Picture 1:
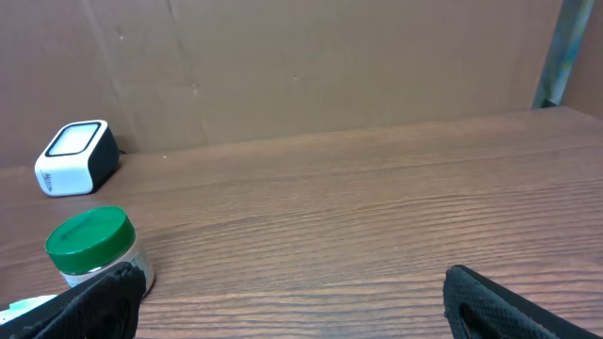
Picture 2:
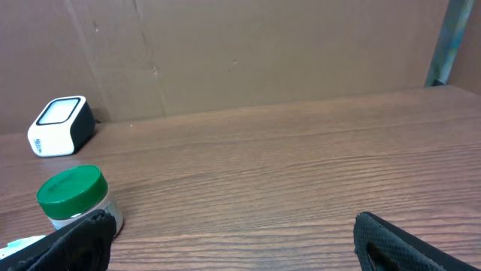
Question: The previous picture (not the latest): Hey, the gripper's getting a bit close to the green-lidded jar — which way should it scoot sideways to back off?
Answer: right

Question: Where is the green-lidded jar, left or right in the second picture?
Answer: left

